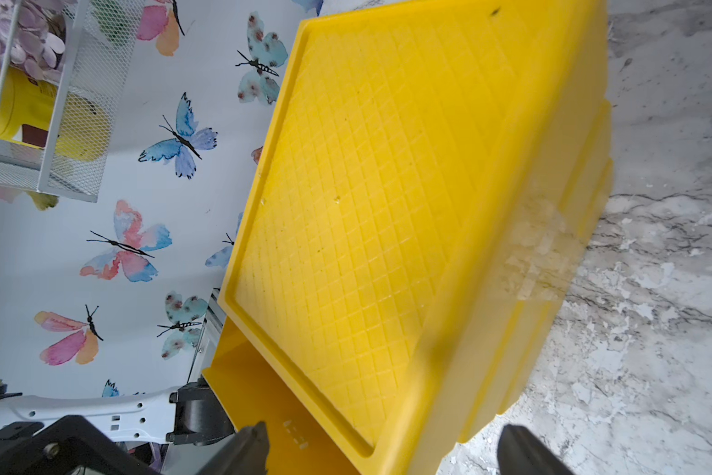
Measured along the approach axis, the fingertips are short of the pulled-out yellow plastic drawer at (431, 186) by 0.078 metres.
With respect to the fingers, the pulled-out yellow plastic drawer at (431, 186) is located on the right.
